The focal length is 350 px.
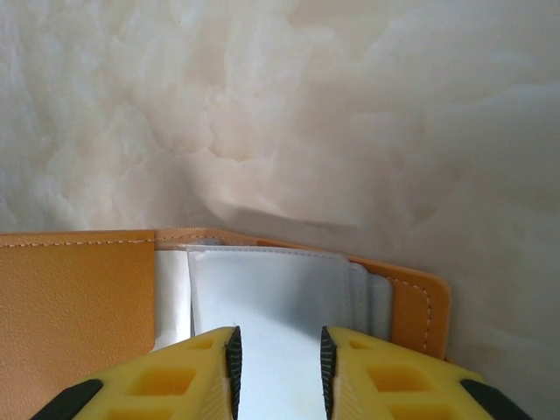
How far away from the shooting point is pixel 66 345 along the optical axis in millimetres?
103

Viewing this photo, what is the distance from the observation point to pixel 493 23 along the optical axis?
72 millimetres

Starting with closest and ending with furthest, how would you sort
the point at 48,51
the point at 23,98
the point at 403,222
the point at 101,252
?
1. the point at 403,222
2. the point at 101,252
3. the point at 48,51
4. the point at 23,98

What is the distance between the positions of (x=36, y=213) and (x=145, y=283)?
0.163 metres

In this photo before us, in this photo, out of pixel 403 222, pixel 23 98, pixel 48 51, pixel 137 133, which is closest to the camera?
pixel 403 222

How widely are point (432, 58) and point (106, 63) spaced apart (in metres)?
0.146

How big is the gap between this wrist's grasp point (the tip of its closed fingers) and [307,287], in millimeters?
17

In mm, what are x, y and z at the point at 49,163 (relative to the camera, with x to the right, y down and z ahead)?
(-140, -31, 207)

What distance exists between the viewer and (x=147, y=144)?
0.482 feet

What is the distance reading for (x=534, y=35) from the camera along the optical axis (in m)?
0.069

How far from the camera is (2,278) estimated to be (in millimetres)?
95

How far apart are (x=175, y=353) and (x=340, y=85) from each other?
0.258 ft

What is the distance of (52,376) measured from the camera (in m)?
0.102

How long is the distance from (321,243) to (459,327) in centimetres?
4.1

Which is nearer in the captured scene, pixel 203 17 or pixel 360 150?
pixel 360 150

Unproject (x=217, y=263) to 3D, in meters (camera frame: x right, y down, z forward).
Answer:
(-0.020, 0.016, 0.108)

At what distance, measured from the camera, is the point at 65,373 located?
104 mm

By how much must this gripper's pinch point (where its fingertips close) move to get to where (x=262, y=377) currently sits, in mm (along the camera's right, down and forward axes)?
(-6, 16, 15)

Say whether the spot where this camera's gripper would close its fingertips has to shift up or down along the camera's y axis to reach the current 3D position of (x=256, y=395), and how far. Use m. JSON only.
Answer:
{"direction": "down", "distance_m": 0.023}

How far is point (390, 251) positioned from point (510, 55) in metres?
0.051

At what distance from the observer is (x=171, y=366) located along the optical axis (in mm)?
70

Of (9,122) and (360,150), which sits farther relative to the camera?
(9,122)

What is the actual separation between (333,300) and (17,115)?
251 mm

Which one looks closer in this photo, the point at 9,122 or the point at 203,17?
the point at 203,17

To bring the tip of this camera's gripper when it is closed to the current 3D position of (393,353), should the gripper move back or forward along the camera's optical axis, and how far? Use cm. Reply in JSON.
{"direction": "back", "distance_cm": 2.0}

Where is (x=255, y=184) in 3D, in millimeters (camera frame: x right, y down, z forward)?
(-8, -10, 114)

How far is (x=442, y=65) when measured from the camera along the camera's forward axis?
7.9cm
